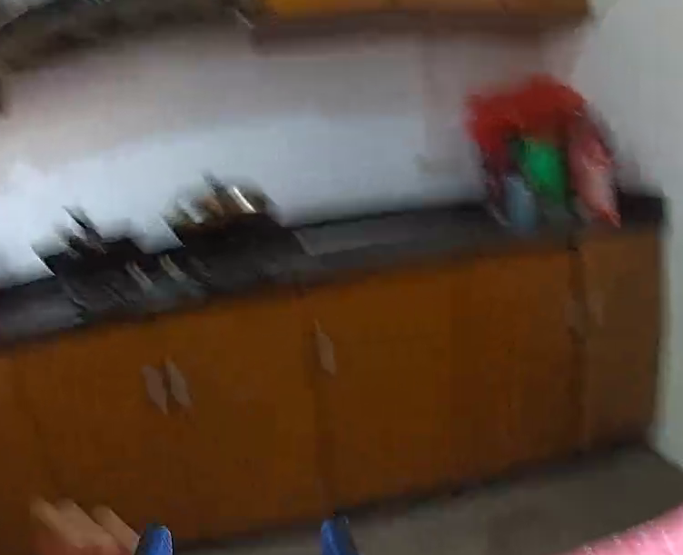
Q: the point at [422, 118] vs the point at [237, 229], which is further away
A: The point at [422, 118]
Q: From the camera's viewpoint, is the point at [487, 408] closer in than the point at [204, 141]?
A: Yes
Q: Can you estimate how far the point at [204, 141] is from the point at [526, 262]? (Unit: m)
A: 1.12m
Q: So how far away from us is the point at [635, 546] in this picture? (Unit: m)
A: 0.44m
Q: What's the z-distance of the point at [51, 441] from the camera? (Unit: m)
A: 1.31m
